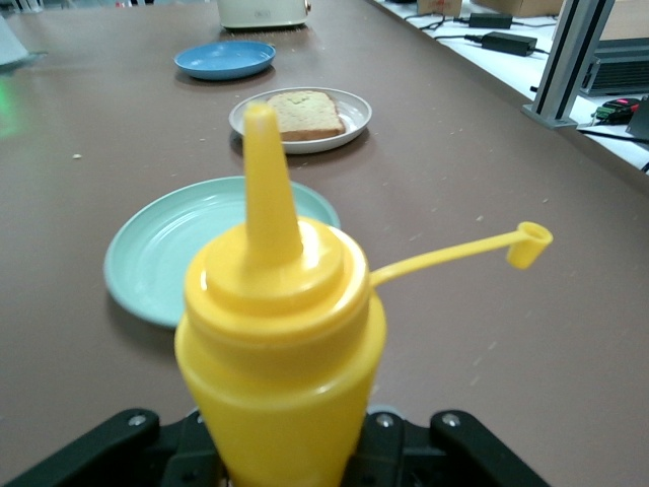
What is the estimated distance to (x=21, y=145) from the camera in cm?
55.0

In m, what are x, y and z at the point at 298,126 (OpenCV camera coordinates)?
(-0.038, -0.159, 0.525)

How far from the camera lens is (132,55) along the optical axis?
88.6cm

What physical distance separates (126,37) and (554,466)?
4.050ft

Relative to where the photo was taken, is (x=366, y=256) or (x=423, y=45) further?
(x=423, y=45)

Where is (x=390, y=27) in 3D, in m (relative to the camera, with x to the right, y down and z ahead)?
(0.170, -0.577, 1.036)

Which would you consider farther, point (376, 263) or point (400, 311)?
point (376, 263)

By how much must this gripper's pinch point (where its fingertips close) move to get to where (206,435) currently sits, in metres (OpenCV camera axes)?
(-0.023, -0.006, -0.054)

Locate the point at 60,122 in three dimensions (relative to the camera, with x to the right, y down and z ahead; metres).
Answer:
(-0.419, -0.193, 0.610)

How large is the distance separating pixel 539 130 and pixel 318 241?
0.58 metres

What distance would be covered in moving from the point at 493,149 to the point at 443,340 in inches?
12.81

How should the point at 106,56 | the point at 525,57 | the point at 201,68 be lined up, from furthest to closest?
1. the point at 106,56
2. the point at 525,57
3. the point at 201,68

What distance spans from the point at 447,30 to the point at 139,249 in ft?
3.23

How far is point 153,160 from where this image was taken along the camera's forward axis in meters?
0.51

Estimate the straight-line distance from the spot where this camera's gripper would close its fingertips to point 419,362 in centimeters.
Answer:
13.6

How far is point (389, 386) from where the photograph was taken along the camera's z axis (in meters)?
0.26

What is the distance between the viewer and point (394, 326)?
0.30 metres

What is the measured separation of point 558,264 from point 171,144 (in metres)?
0.49

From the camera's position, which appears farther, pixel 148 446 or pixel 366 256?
pixel 366 256

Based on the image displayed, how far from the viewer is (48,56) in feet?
2.92

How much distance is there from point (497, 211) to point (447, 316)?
160 millimetres

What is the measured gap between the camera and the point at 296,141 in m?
0.48

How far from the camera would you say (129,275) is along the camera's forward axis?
328mm

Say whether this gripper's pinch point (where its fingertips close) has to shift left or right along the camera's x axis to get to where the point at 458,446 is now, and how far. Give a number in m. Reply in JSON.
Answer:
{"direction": "right", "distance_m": 0.045}

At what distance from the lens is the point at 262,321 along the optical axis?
0.07 meters

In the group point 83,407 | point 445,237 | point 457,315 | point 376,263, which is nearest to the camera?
point 83,407

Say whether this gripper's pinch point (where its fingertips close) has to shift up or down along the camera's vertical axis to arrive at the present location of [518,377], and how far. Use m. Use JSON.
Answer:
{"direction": "down", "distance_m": 0.030}
